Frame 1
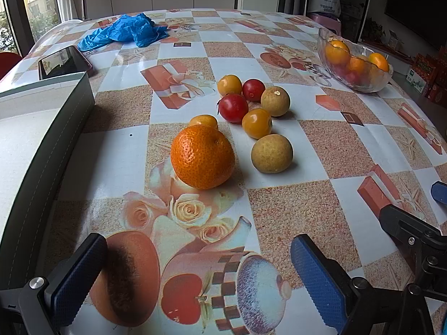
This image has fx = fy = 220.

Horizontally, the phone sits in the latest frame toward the left.
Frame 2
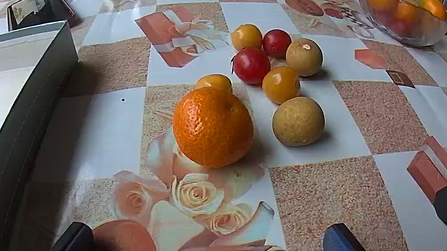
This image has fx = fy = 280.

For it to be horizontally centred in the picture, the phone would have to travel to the right.
